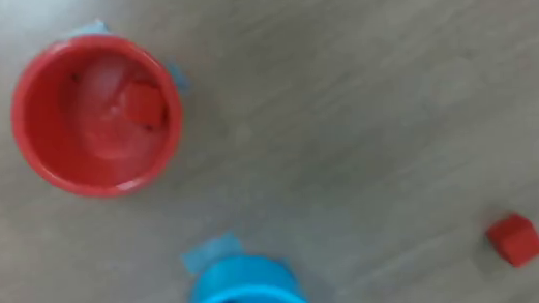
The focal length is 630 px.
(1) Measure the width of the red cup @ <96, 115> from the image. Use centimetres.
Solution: Roughly 9.5 centimetres.
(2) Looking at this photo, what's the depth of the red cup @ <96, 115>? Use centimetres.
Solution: Roughly 42.8 centimetres.
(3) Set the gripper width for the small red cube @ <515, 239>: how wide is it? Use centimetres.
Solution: Roughly 3.1 centimetres.
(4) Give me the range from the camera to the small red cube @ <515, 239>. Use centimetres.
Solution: Roughly 44.9 centimetres.
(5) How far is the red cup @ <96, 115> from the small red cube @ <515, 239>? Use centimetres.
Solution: Roughly 30.4 centimetres.
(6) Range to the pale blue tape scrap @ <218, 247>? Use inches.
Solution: Roughly 18.2 inches.
